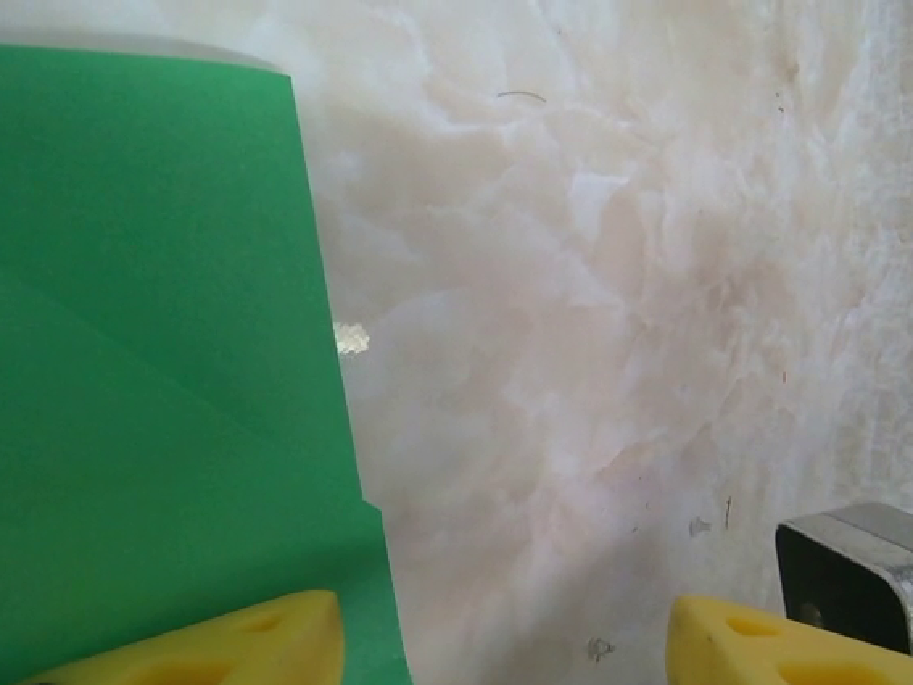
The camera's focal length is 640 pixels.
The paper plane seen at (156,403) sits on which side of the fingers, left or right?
left
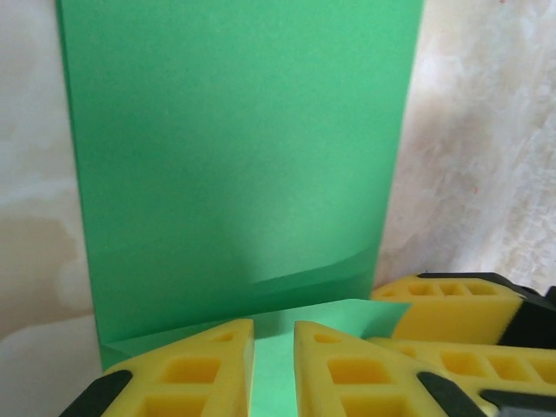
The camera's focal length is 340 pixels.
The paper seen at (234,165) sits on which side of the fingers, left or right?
left
